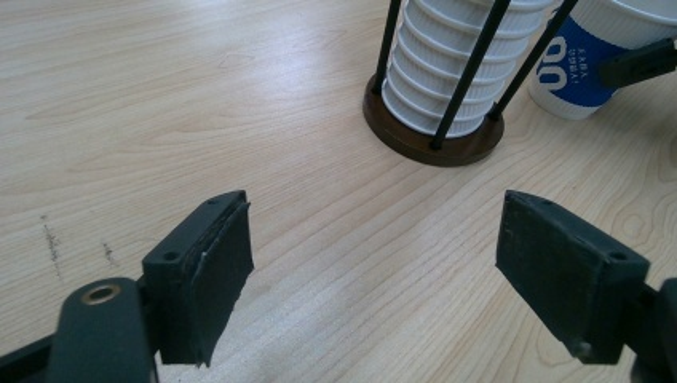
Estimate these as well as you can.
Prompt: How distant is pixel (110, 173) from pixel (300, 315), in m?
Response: 0.138 m

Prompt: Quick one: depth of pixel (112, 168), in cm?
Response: 20.3 cm

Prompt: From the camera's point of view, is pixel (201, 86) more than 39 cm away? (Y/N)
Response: N

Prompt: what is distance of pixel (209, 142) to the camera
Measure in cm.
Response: 22.4 cm

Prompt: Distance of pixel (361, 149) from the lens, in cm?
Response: 23.9 cm

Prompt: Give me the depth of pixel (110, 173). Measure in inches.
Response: 7.9 in

